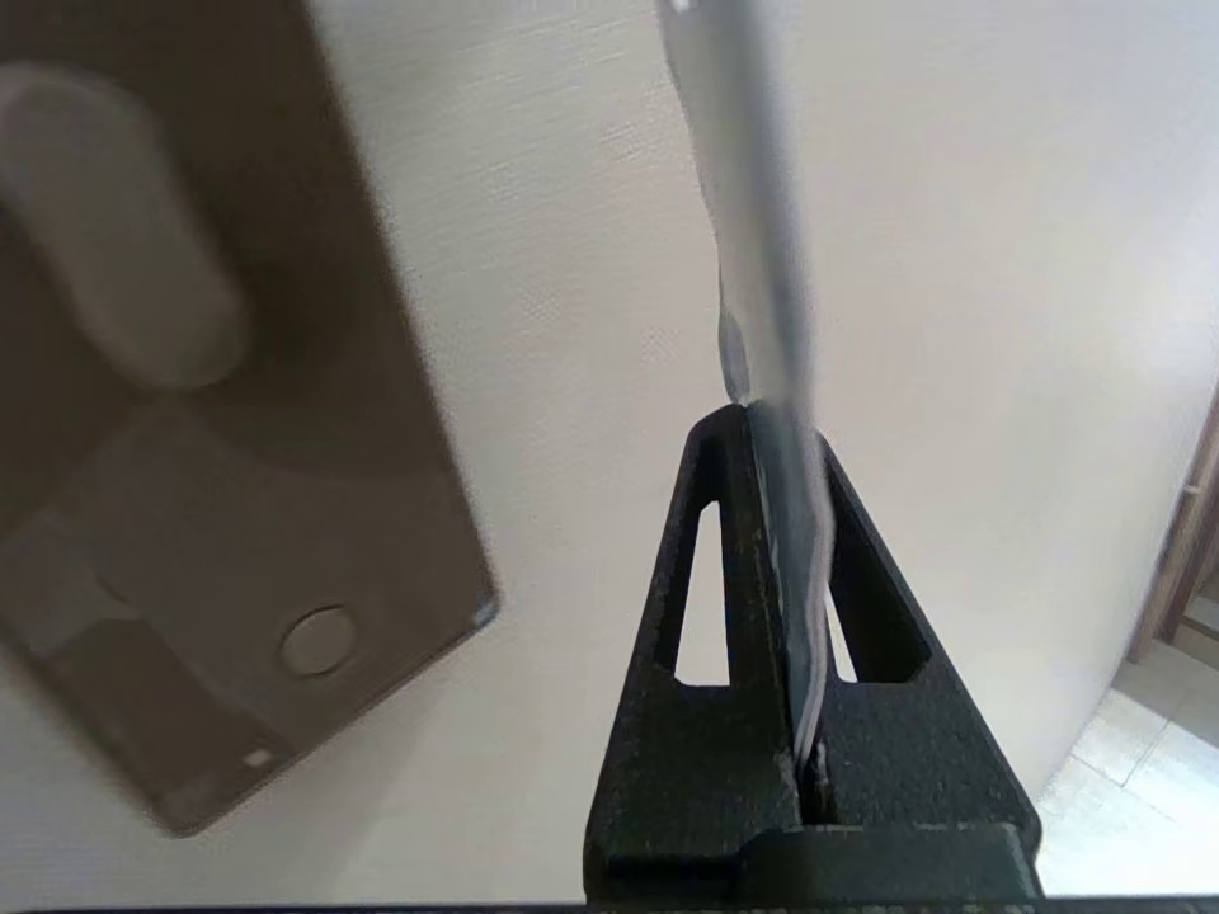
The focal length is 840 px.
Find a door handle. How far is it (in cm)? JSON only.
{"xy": [98, 229], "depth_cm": 12.8}
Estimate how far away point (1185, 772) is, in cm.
104.9
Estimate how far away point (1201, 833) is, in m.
0.994
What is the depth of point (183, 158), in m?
0.132
